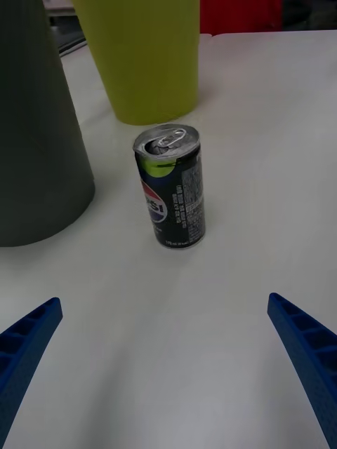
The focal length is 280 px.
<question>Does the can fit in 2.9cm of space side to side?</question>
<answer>no</answer>
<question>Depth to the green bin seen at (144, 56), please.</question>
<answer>roughly 38.4cm</answer>
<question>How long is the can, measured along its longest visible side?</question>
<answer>roughly 11.1cm</answer>
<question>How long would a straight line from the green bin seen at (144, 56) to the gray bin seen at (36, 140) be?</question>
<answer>roughly 23.1cm</answer>
